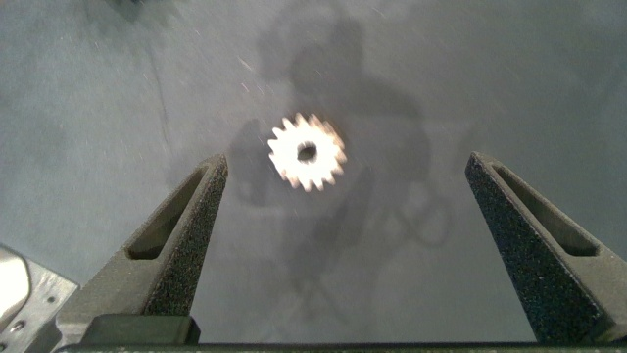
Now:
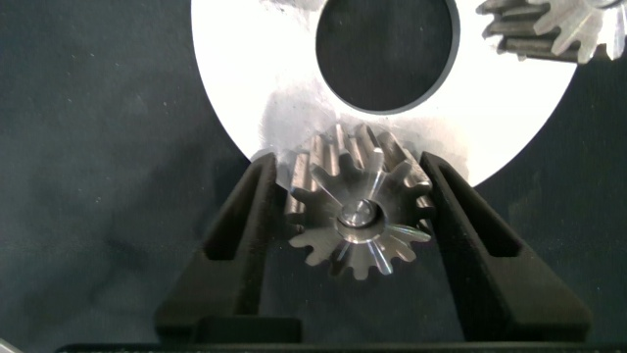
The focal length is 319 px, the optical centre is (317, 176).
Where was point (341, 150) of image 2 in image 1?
moved
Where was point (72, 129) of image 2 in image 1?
out of view
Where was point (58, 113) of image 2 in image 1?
out of view
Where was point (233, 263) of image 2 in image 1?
on the gripper
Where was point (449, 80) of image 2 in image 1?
out of view
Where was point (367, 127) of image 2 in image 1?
moved
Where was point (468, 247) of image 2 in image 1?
on the gripper
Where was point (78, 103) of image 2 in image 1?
out of view
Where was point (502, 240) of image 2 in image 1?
on the gripper
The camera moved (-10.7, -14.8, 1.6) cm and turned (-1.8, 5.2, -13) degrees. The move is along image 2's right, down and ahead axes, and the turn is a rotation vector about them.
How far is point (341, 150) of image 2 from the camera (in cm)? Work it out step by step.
In image 1: it moved, so can't triangulate
Depth by eye ≈ 10.3 cm
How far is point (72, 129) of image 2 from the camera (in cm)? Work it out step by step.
In image 1: out of view, so can't triangulate
Depth by eye ≈ 13.4 cm
